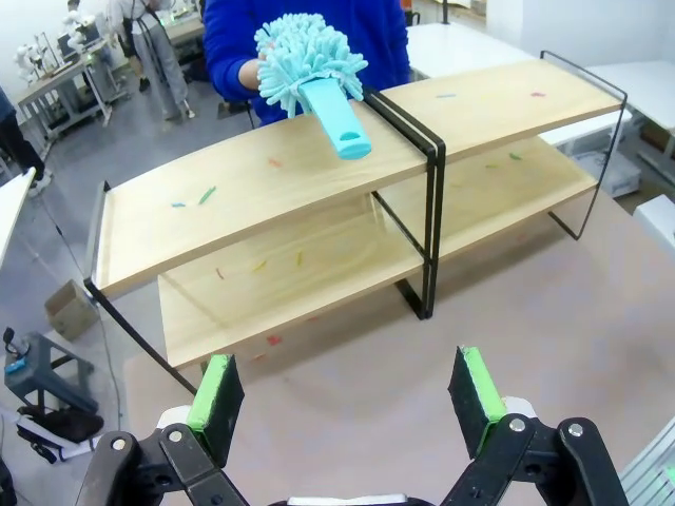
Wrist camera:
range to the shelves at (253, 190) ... 0.42 m
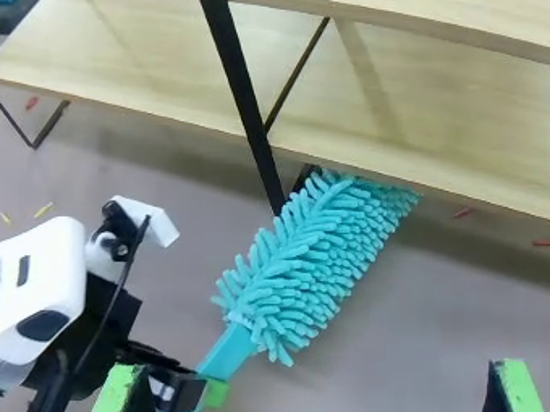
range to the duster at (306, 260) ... 0.50 m
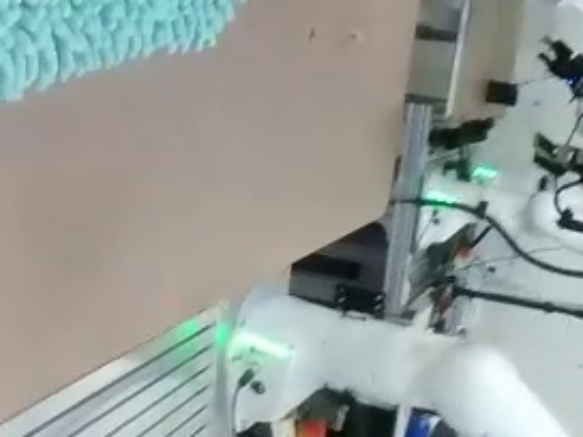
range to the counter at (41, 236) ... 0.46 m
